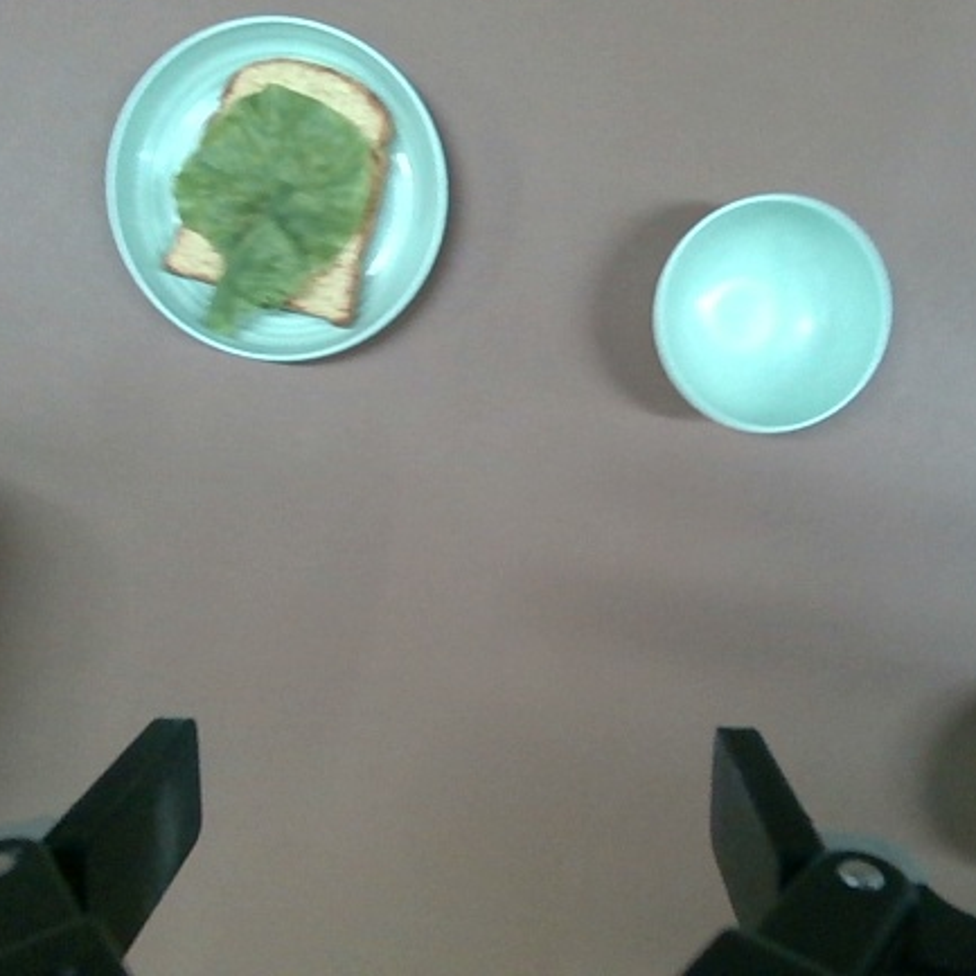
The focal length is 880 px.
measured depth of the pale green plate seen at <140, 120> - 51.5cm
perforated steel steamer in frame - no
